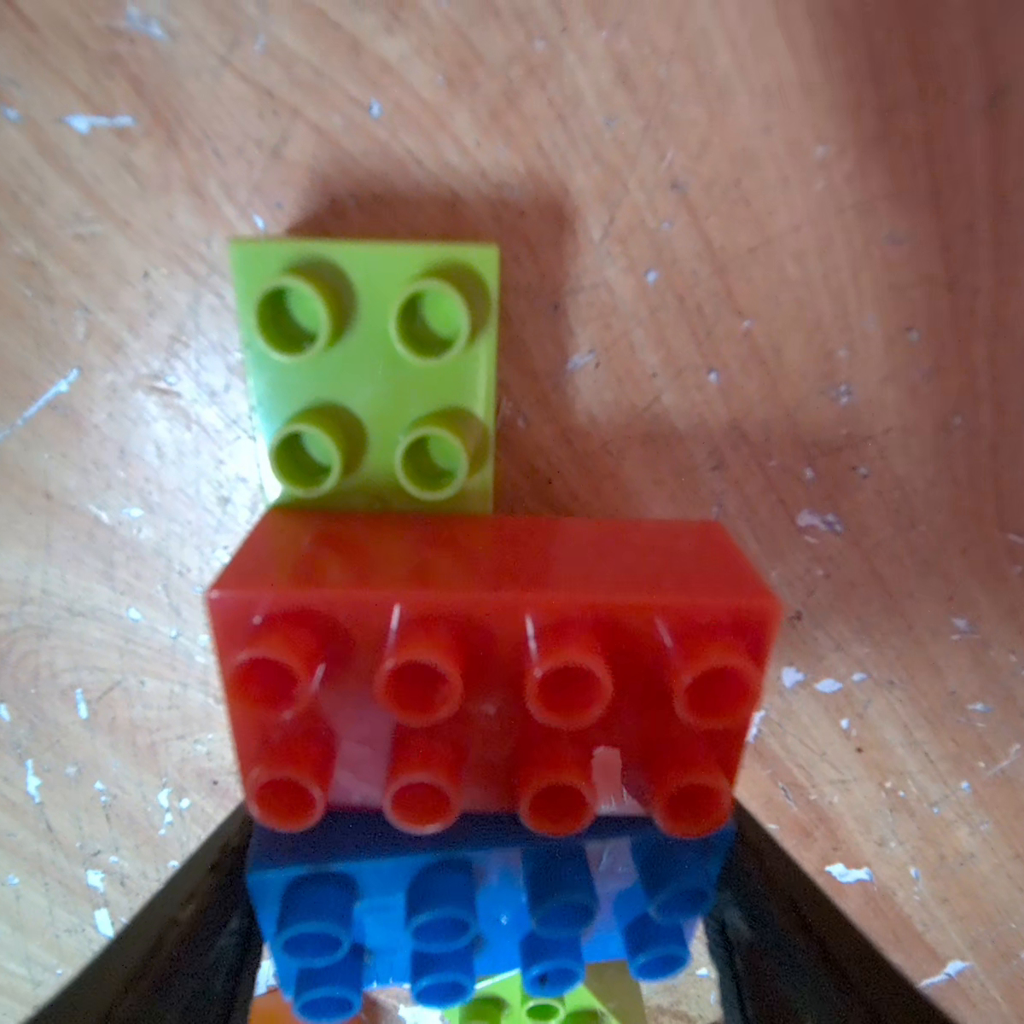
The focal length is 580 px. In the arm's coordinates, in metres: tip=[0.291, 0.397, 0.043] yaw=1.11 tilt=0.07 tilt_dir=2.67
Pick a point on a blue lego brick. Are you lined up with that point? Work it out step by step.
Blue lego brick: pixel (383, 908)
Going straight down, the gripper lands at: (493, 827)
Offset right in the image ≈ -0.015 m
Offset up in the image ≈ 0.004 m
Image right, in the arm's axes = (cos(yaw), sin(yaw)) = (cos(1.11), sin(1.11)) = (0.445, 0.896)
Image up, in the arm's axes = (-sin(yaw), cos(yaw)) = (-0.896, 0.445)
Move = offset right * image right + offset up * image up = -0.015 * (0.445, 0.896) + 0.004 * (-0.896, 0.445) = (-0.010, -0.012) m
New position = tip + move = (0.291, 0.397) + (-0.010, -0.012) = (0.281, 0.385) m
Distance to move = sqrt((-0.010)^2 + (-0.012)^2) = 0.016 m
Lined up (within 0.02 m)? 0.016 < 0.02, so yes
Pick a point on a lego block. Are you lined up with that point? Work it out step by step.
Lego block: pixel (366, 322)
Going straight down, the gripper lands at: (493, 827)
Offset right in the image ≈ -0.016 m
Offset up in the image ≈ 0.075 m
Image right, in the arm's axes = (cos(yaw), sin(yaw)) = (cos(1.11), sin(1.11)) = (0.445, 0.896)
Image up, in the arm's axes = (-sin(yaw), cos(yaw)) = (-0.896, 0.445)
Move = offset right * image right + offset up * image up = -0.016 * (0.445, 0.896) + 0.075 * (-0.896, 0.445) = (-0.074, 0.019) m
New position = tip + move = (0.291, 0.397) + (-0.074, 0.019) = (0.217, 0.416) m
Distance to move = sqrt((-0.074)^2 + 0.019^2) = 0.076 m
Lined up (within 0.02 m)? 0.076 >= 0.02, so no
